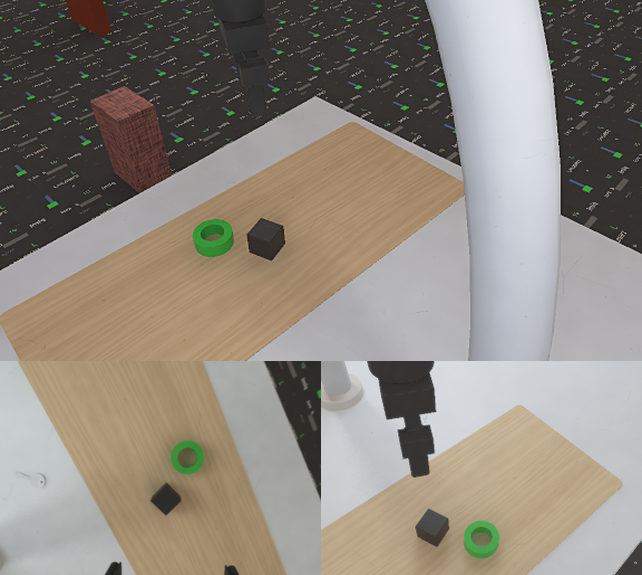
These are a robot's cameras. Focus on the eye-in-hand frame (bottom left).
**Follow the gripper's pointing line: does it get within 40mm of the roll of tape at 198,458? Return a boolean.**
False

**How far does the TCP still need to travel forward to reach the level of the cube at 166,499? Roughly is fine.**
That'd be 195mm.

**How far above or below the gripper's pointing line is the cube at 166,499 in the wrist camera image? Roughly is fine.**
About 12mm up.

**Which direction and how far sideways to align the fingertips with the cube at 166,499? Roughly is fine.**
Should be 13mm to the left.

**How far forward along the approach axis does the roll of tape at 198,458 sit relative to the gripper's fingertips? Roughly is fine.**
Approx. 211mm.

